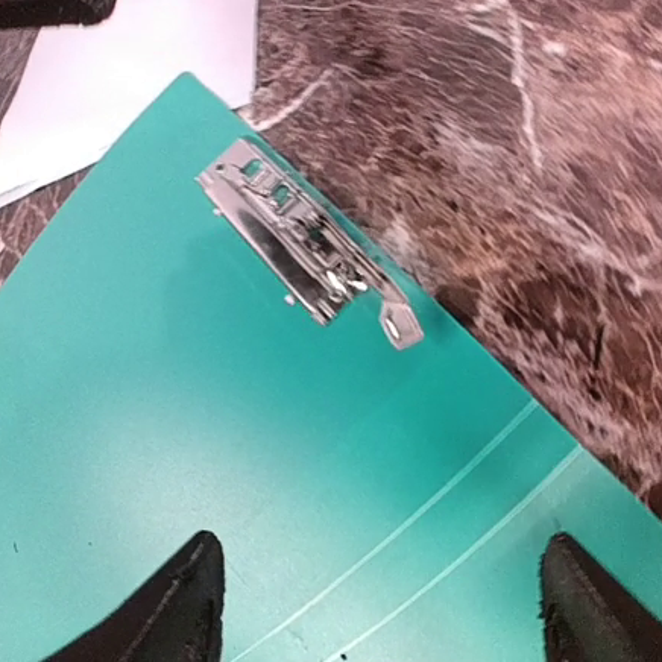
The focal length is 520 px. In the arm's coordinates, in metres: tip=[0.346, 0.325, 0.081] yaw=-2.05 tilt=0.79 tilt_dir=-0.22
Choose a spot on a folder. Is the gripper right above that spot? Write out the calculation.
Folder: pixel (141, 397)
Going straight down, the gripper lands at: (437, 524)
Offset right in the picture ≈ -0.120 m
Offset up in the picture ≈ 0.042 m
Picture right, in the arm's axes = (cos(yaw), sin(yaw)) = (cos(-2.05), sin(-2.05)) = (-0.461, -0.887)
Picture up, in the arm's axes = (-sin(yaw), cos(yaw)) = (0.887, -0.461)
Move = offset right * picture right + offset up * picture up = -0.120 * (-0.461, -0.887) + 0.042 * (0.887, -0.461) = (0.093, 0.087) m
New position = tip + move = (0.346, 0.325) + (0.093, 0.087) = (0.439, 0.412) m
Distance to move = sqrt(0.093^2 + 0.087^2) = 0.127 m
Lined up (within 0.02 m)? 0.127 >= 0.02, so no
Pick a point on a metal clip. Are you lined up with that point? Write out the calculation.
Metal clip: pixel (280, 220)
Going straight down, the gripper lands at: (437, 524)
Offset right in the picture ≈ -0.057 m
Offset up in the picture ≈ 0.110 m
Picture right, in the arm's axes = (cos(yaw), sin(yaw)) = (cos(-2.05), sin(-2.05)) = (-0.461, -0.887)
Picture up, in the arm's axes = (-sin(yaw), cos(yaw)) = (0.887, -0.461)
Move = offset right * picture right + offset up * picture up = -0.057 * (-0.461, -0.887) + 0.110 * (0.887, -0.461) = (0.124, 0.000) m
New position = tip + move = (0.346, 0.325) + (0.124, 0.000) = (0.470, 0.325) m
Distance to move = sqrt(0.124^2 + 0.000^2) = 0.124 m
Lined up (within 0.02 m)? 0.124 >= 0.02, so no
